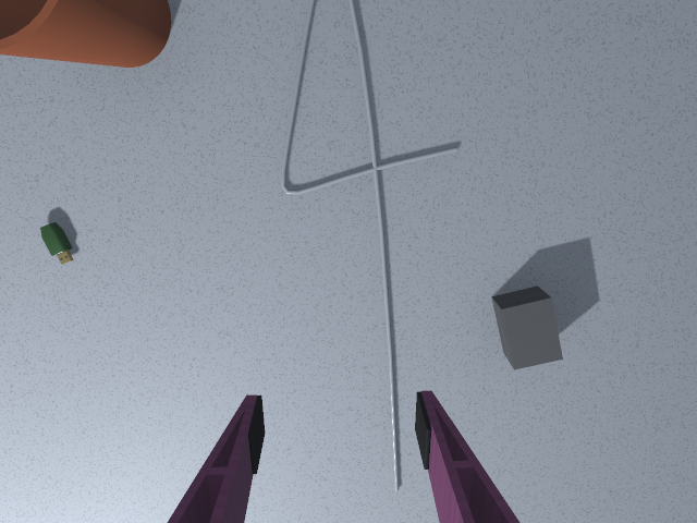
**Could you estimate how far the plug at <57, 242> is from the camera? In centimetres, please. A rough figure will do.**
29 centimetres

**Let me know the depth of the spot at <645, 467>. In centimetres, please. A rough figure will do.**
31 centimetres

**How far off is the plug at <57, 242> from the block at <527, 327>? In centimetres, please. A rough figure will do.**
29 centimetres

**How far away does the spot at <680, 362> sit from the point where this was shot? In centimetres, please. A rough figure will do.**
29 centimetres

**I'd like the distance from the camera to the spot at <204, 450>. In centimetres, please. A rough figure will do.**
33 centimetres

